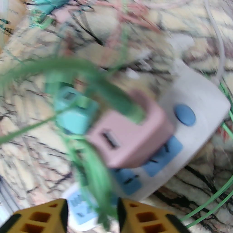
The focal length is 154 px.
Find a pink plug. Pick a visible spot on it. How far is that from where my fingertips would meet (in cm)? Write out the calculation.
Where the fingertips would meet: pixel (97, 193), depth ≈ 9.0 cm
Pink plug: pixel (129, 134), depth ≈ 7.1 cm
Forward = object depth − fingertip depth = 7.1 − 9.0 = -1.9 cm
Right of the fingertips ≈ 1.4 cm
Down from the fingertips ≈ -4.1 cm
Straight-line distance = √(forward² + right² + down²) = √((-1.9)² + 1.4² + (-4.1)²) = 4.7 cm
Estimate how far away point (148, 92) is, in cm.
15.1
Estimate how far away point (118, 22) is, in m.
0.193
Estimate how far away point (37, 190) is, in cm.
20.8
